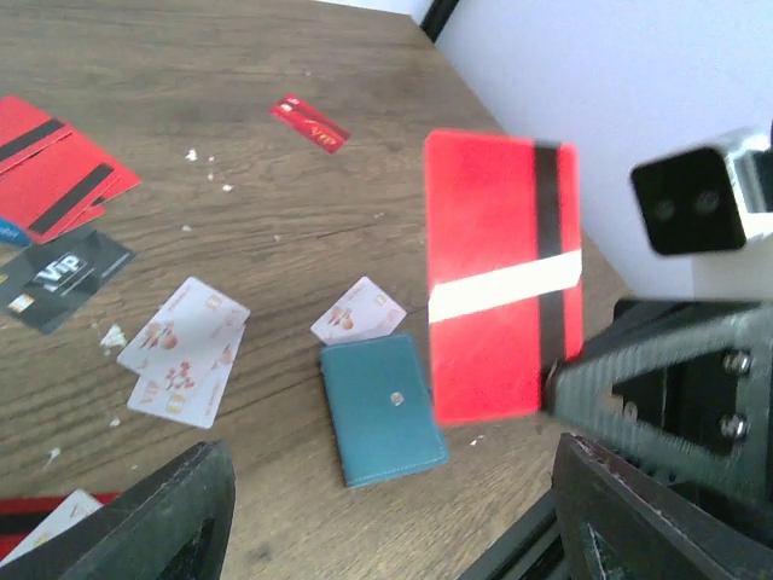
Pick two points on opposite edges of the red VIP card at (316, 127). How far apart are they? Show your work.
Actual size ~ 8.4 cm
Opposite edges: (279, 102), (342, 144)
Size in pixels = sqrt((342 - 279)**2 + (144 - 102)**2) = 76 px
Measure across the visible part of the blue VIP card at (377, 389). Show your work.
Actual size ~ 10.4 cm
Opposite edges: (365, 341), (399, 477)
Size in pixels = sqrt((399 - 365)**2 + (477 - 341)**2) = 140 px
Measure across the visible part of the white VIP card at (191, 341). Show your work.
Actual size ~ 5.3 cm
Opposite edges: (155, 317), (217, 359)
Size in pixels = sqrt((217 - 155)**2 + (359 - 317)**2) = 75 px
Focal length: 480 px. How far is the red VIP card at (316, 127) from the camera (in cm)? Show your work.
Distance = focal length * actual size / size in pixels = 480 * 8.4 / 76 = 53.1 cm
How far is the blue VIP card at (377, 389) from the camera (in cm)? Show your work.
Distance = focal length * actual size / size in pixels = 480 * 10.4 / 140 = 35.7 cm
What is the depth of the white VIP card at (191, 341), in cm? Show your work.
Distance = focal length * actual size / size in pixels = 480 * 5.3 / 75 = 33.9 cm
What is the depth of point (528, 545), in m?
0.375
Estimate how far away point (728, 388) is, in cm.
15.5
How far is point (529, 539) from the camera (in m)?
0.379
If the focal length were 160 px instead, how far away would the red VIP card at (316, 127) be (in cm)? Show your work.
Distance = focal length * actual size / size in pixels = 160 * 8.4 / 76 = 17.7 cm
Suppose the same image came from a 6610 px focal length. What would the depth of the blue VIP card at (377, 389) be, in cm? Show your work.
Distance = focal length * actual size / size in pixels = 6610 * 10.4 / 140 = 491.0 cm
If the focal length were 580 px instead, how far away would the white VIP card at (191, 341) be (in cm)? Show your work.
Distance = focal length * actual size / size in pixels = 580 * 5.3 / 75 = 41.0 cm
